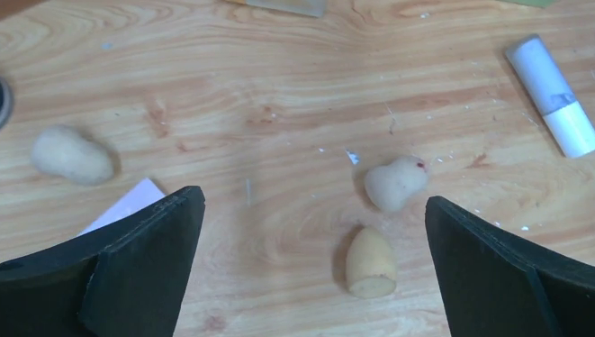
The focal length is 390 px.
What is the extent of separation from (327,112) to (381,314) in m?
0.174

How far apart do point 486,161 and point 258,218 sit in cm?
20.9

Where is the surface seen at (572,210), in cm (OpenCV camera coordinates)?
(25.2, 3.8, 34.2)

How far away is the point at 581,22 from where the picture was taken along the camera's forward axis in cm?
37.7

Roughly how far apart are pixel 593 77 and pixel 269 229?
13.83 inches

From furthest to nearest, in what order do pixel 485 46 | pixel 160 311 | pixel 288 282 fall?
1. pixel 485 46
2. pixel 288 282
3. pixel 160 311

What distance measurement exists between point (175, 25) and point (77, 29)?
0.082 m

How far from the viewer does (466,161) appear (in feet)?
1.124

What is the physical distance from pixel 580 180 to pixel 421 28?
206 millimetres

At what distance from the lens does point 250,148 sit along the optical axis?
0.329 m

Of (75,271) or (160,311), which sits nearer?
(75,271)

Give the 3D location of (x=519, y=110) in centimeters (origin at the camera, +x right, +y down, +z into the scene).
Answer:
(21.1, -5.5, 35.5)

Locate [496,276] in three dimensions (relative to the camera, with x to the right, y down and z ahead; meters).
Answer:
(0.047, 0.025, 0.090)

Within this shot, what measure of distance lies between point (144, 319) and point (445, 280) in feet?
0.297

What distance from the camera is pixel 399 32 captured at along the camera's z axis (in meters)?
0.359

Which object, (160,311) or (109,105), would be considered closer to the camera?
(160,311)

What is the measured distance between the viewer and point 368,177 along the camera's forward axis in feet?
1.020

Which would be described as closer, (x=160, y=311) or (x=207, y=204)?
(x=160, y=311)

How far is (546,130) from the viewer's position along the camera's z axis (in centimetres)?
35.4

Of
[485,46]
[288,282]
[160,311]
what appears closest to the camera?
[160,311]

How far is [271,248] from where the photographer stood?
1.041ft

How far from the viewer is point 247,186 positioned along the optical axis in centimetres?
32.4

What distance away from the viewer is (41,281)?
6.6cm
